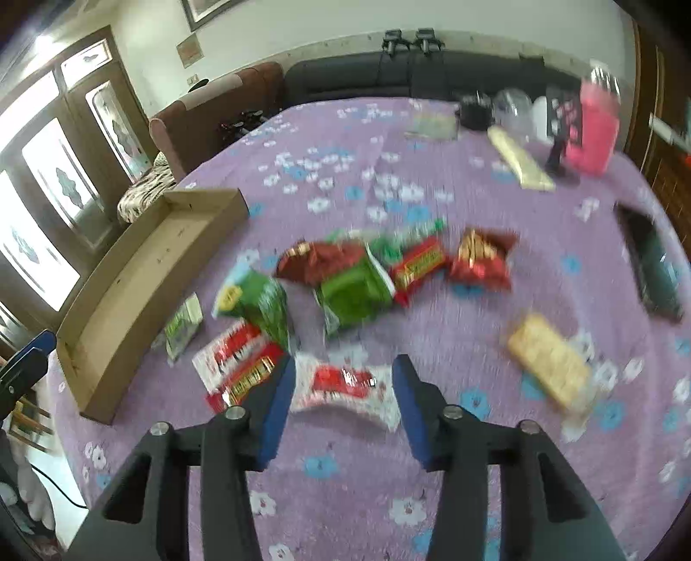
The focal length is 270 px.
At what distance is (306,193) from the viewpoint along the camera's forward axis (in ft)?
0.98

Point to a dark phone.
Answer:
[652, 259]

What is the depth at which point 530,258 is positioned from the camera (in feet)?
0.61

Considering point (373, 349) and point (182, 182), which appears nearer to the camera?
point (373, 349)

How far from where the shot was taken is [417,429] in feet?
0.24

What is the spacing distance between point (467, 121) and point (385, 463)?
0.48 meters

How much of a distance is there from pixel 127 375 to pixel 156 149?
11.486 ft

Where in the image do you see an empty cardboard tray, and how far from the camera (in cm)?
[143, 276], 27.3 cm

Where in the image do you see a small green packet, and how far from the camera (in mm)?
[184, 324], 194 mm

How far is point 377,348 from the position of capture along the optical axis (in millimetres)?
173

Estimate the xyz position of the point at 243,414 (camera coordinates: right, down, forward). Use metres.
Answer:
(-0.032, 0.039, 0.074)

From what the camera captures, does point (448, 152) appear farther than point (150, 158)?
No

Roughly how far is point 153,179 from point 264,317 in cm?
253.7

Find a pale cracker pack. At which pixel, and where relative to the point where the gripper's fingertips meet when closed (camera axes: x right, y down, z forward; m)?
(549, 358), offset (0.132, 0.007, 0.001)

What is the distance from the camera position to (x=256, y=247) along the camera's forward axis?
260 mm

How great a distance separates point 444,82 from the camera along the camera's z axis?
91.1 cm

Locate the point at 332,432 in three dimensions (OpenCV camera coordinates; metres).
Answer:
(-0.008, 0.085, 0.145)

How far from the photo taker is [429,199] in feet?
0.83

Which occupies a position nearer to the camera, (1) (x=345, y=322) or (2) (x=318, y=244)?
(1) (x=345, y=322)

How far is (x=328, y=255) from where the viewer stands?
0.633 ft

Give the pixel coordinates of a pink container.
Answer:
(594,125)

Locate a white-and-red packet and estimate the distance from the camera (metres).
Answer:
(346, 384), 0.150 metres

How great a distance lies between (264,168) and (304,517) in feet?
1.41
